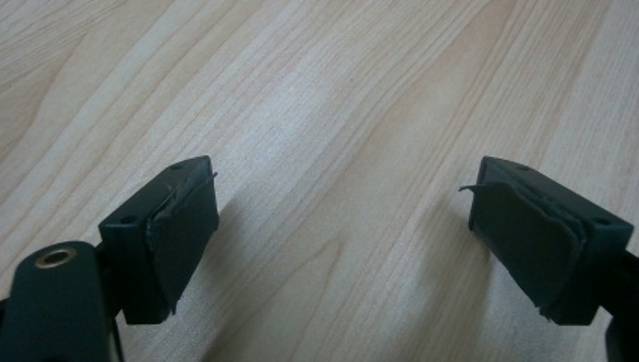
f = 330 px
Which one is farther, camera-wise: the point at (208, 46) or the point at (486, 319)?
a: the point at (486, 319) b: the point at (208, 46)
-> b
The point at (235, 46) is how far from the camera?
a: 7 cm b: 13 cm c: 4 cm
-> b
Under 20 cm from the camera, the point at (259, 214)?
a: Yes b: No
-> a
